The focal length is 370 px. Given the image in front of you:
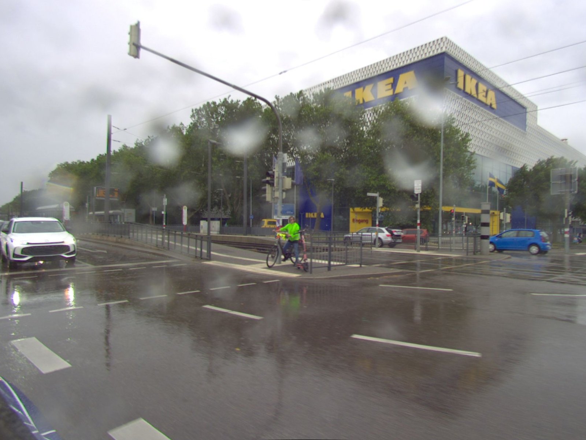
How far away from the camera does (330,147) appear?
50.0 meters

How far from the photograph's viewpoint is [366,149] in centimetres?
4717

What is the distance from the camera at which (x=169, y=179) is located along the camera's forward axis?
64.5m

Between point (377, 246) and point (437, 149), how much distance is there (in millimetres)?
19815

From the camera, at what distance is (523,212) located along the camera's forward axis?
5307 cm

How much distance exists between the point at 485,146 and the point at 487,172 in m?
20.5

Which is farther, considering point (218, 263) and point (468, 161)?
point (468, 161)

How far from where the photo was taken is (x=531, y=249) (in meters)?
20.5

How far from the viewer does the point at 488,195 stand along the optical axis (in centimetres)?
5238

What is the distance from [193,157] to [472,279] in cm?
4958

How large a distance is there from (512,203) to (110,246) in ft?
158

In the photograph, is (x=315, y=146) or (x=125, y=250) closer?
(x=125, y=250)

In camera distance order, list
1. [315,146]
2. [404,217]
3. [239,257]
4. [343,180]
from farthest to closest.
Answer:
1. [315,146]
2. [343,180]
3. [404,217]
4. [239,257]

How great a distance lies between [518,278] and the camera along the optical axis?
947 centimetres

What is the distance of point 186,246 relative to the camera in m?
15.8

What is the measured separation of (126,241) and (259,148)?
127ft

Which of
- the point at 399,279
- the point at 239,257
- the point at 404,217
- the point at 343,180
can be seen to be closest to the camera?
the point at 399,279

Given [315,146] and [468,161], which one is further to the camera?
[315,146]

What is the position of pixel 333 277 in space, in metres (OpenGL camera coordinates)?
(1.08, -1.47, -9.62)

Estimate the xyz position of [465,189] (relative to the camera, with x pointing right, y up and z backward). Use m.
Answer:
(19.65, 3.42, -40.87)

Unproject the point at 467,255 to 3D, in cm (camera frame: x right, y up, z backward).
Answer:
(811, -159, -1665)

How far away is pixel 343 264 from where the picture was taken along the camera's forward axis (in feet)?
41.8

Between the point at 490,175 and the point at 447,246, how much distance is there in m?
38.8
